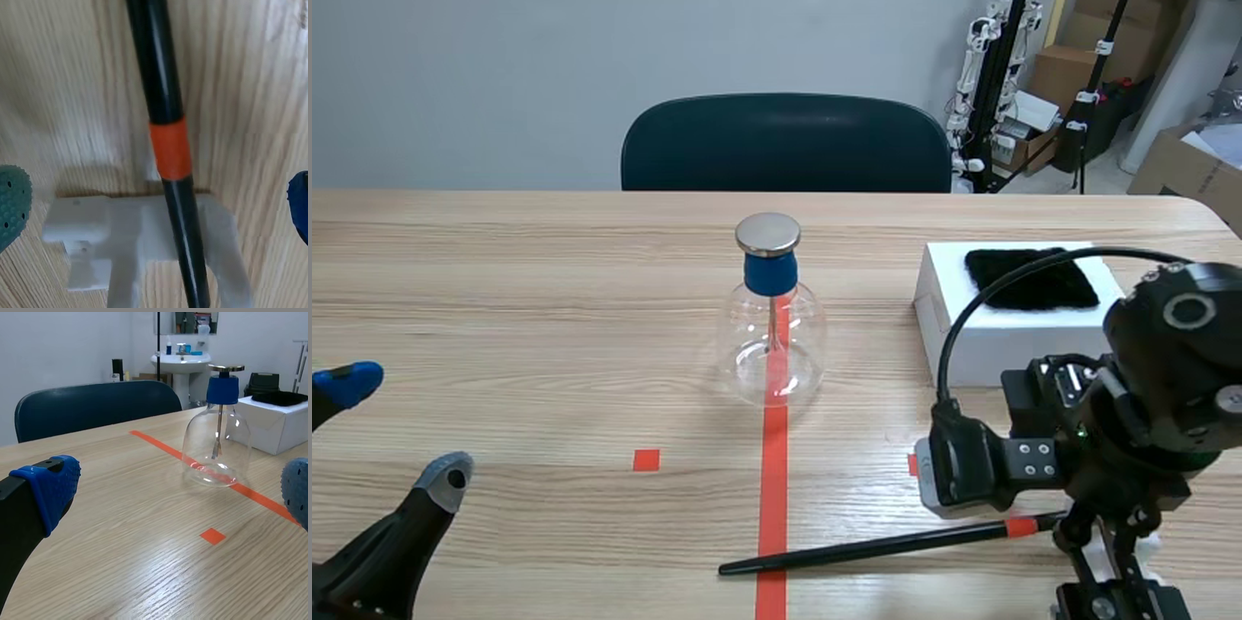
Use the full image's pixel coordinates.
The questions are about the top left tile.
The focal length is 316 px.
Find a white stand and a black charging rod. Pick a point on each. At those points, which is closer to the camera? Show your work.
White stand: at (86, 228), depth ~ 13.2 cm
Black charging rod: at (161, 75), depth ~ 9.3 cm
Depths: 9.3 < 13.2
Closer to the camera: black charging rod
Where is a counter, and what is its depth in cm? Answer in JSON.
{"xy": [23, 83], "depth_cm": 11.4}
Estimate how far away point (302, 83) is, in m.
0.124
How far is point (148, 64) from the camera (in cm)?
9.2
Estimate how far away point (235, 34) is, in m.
0.110
